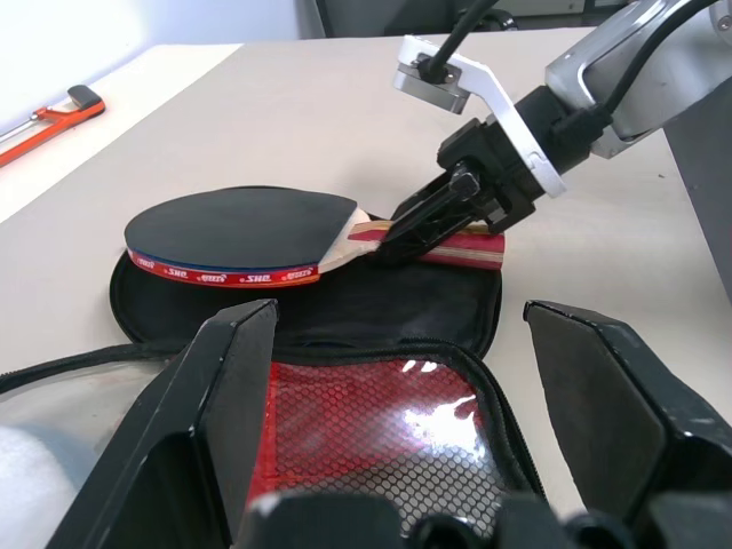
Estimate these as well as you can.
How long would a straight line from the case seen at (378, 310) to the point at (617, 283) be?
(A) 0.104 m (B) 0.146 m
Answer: B
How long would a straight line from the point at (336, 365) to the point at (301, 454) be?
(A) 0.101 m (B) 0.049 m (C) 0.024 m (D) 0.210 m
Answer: B
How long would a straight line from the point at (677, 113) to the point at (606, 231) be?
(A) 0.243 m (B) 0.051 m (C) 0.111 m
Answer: C
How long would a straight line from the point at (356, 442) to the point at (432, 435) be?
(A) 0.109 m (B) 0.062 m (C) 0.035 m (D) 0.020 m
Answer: C
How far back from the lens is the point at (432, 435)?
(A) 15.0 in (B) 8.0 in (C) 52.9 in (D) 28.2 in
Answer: B
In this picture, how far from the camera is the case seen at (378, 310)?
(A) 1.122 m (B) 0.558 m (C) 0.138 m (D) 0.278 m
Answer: D
